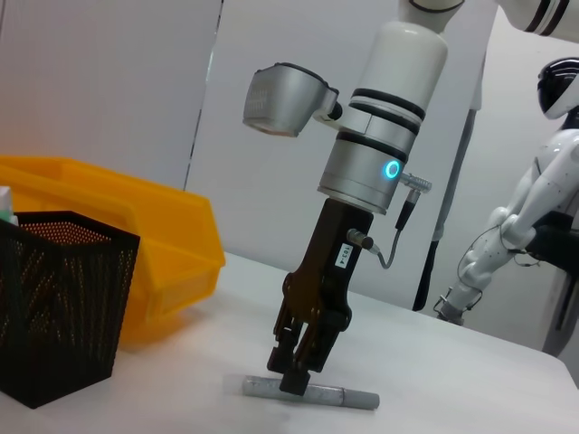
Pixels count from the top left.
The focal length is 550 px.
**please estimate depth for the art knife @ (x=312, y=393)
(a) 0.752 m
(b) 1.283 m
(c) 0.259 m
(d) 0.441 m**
d

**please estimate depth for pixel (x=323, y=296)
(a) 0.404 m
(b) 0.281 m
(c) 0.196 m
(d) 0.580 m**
a

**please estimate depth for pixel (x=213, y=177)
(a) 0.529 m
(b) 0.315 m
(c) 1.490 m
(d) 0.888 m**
d

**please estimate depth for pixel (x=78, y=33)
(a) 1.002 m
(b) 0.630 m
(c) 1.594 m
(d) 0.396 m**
b

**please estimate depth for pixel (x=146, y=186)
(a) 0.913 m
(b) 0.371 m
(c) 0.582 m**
c

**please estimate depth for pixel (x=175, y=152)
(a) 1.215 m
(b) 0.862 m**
b

